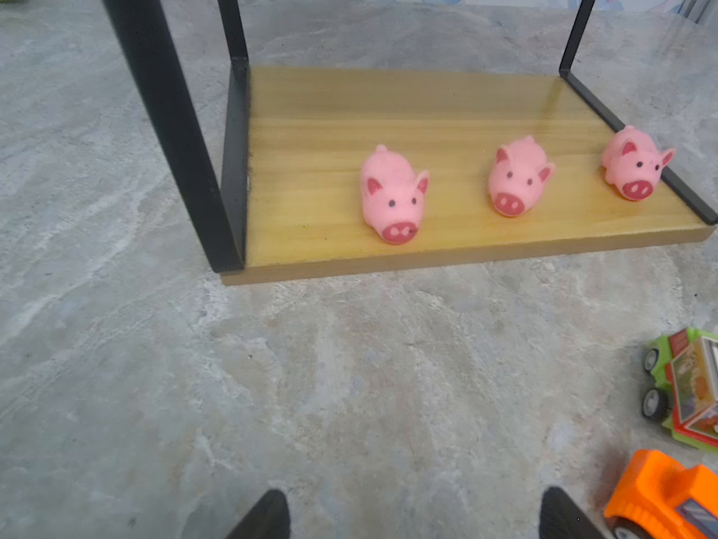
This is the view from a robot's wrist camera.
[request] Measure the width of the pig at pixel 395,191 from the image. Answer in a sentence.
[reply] To grasp the pig at pixel 395,191, the gripper must open about 31 millimeters.
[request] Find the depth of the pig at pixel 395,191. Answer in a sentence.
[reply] Relative to the camera, the pig at pixel 395,191 sits at a depth of 182 millimeters.
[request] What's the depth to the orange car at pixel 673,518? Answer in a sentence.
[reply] From where the picture was taken, the orange car at pixel 673,518 is about 122 millimeters away.
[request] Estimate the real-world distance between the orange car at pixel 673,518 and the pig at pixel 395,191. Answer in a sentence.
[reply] The actual distance between the orange car at pixel 673,518 and the pig at pixel 395,191 is close to 155 millimeters.
